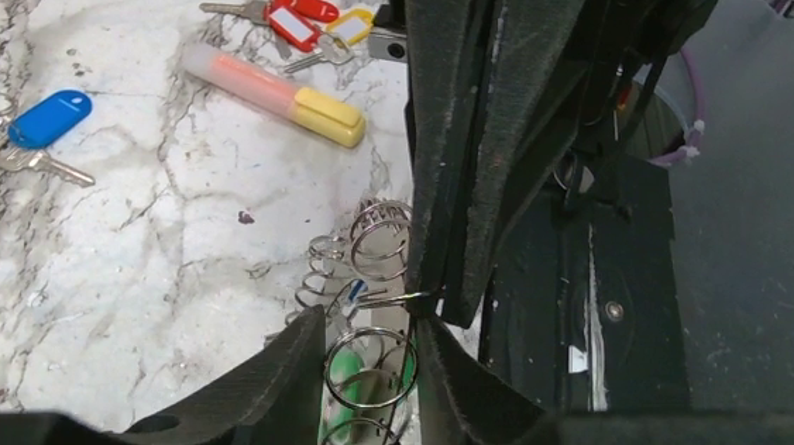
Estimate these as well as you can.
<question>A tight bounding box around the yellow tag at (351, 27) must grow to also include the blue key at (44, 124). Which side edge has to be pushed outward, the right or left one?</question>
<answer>Left.</answer>
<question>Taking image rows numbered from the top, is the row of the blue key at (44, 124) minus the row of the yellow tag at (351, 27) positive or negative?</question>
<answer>Positive.</answer>
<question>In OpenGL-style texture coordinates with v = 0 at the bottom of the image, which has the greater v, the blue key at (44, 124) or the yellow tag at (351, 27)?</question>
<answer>The yellow tag.</answer>
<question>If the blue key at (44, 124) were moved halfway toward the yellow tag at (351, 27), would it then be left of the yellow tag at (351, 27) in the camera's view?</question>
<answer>Yes.</answer>
